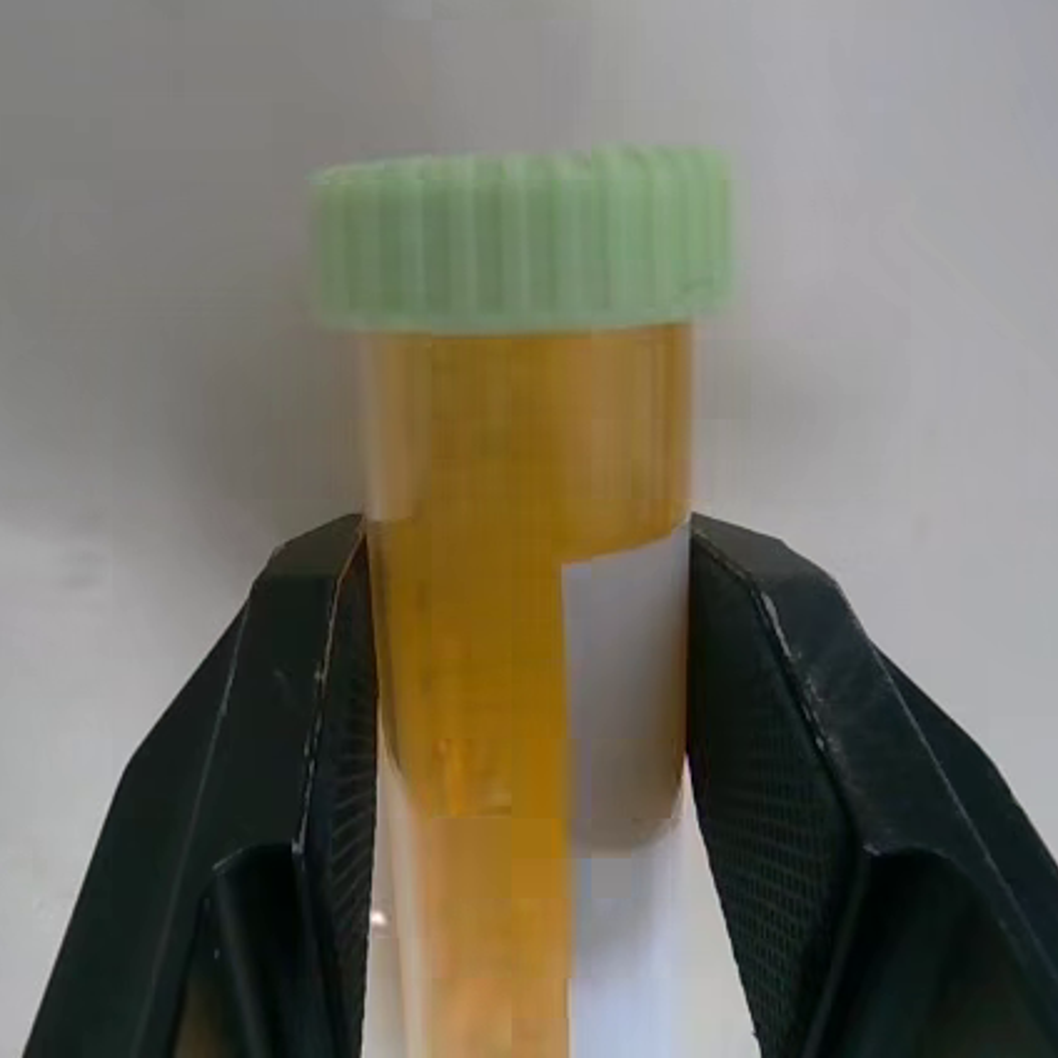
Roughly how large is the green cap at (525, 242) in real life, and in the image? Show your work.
Physical size ≈ 3.7 cm
Endpoints: (319, 253), (727, 232)
Apparent size = √((727 - 319)² + (253 - 232)²) = 409 px
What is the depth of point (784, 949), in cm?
7.0
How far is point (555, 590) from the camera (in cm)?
8.1
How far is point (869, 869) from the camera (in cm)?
6.1
